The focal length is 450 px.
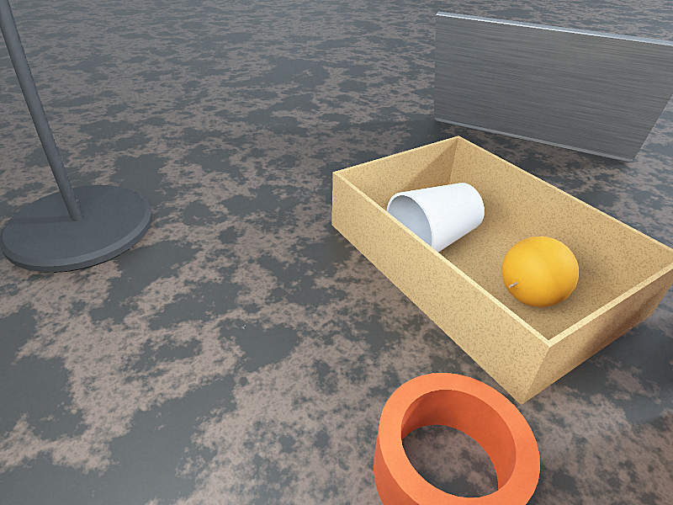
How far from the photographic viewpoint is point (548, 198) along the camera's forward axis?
521 mm

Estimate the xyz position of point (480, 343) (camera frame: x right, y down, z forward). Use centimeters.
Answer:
(12.7, 8.0, 39.9)

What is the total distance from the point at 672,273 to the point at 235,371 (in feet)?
1.334

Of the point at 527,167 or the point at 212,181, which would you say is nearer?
the point at 212,181

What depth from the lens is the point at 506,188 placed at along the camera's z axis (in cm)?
56.7

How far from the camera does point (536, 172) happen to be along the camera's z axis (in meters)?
0.695

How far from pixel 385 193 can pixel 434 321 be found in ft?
0.672

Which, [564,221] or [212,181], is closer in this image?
[564,221]

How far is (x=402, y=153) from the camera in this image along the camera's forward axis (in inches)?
22.37

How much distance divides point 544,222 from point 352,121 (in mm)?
415

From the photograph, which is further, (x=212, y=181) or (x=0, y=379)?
(x=212, y=181)

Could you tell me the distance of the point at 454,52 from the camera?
2.289 ft

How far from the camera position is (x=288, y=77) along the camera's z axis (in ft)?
3.293

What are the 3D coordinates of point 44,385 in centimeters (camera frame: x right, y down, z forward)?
(-24.7, 11.3, 38.3)

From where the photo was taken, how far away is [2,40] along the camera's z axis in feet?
3.854

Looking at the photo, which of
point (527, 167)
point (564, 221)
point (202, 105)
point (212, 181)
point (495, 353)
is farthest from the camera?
point (202, 105)

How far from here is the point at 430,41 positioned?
1.267 m

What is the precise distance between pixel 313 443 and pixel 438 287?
178 mm

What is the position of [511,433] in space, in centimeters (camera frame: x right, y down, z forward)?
(11.9, 12.3, 30.9)

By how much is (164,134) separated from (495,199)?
0.544 m

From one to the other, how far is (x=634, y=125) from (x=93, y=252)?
0.748 m

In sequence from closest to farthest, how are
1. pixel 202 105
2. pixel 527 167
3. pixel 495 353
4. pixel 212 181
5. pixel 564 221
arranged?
pixel 495 353 < pixel 564 221 < pixel 212 181 < pixel 527 167 < pixel 202 105

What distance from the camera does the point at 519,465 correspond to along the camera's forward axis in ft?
0.955
